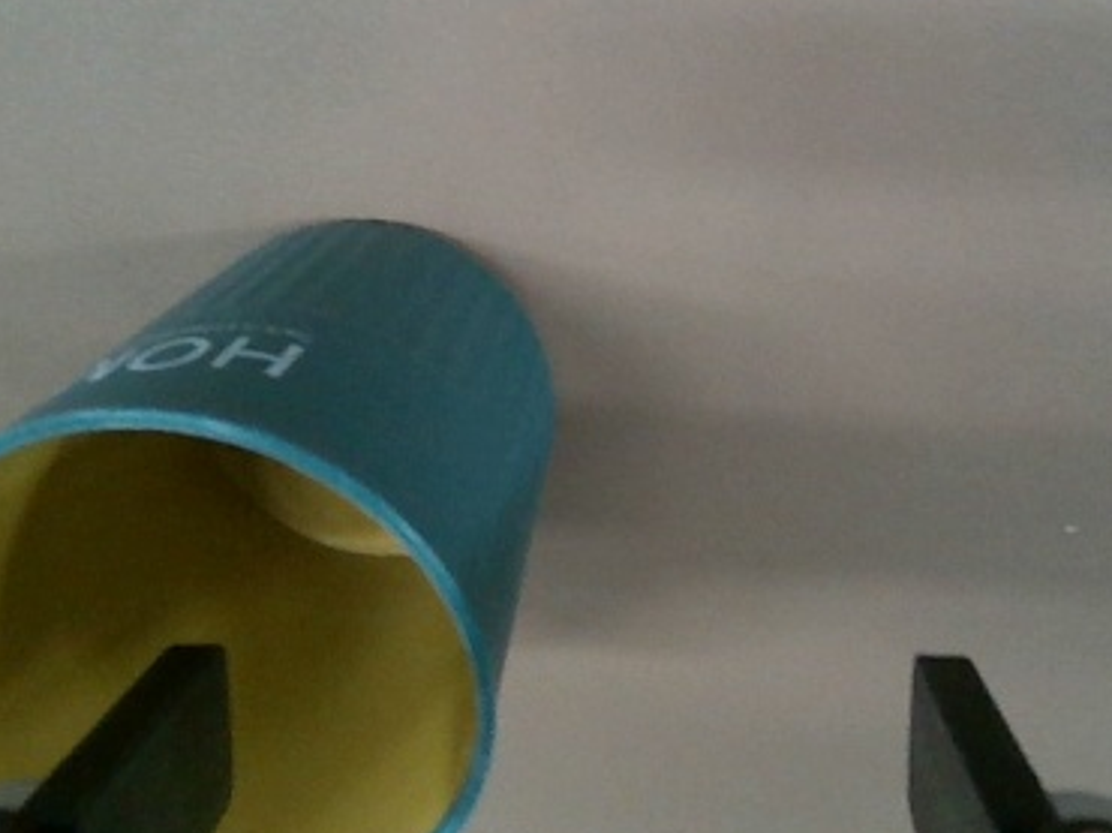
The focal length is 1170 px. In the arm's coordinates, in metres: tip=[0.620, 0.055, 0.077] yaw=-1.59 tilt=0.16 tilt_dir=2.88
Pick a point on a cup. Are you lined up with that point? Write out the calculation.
Cup: at (293, 512)
Where the gripper would land: (615, 436)
Offset right in the picture ≈ -0.070 m
Offset up in the picture ≈ -0.018 m
Picture right, in the arm's axes = (cos(yaw), sin(yaw)) = (cos(-1.59), sin(-1.59)) = (-0.019, -1.000)
Picture up, in the arm's axes = (-sin(yaw), cos(yaw)) = (1.000, -0.019)
Move = offset right * picture right + offset up * picture up = -0.070 * (-0.019, -1.000) + (-0.018) * (1.000, -0.019) = (-0.017, 0.070) m
New position = tip + move = (0.620, 0.055) + (-0.017, 0.070) = (0.603, 0.125) m
Distance to move = sqrt((-0.017)^2 + 0.070^2) = 0.072 m
Lined up (within 0.02 m)? 0.072 >= 0.02, so no
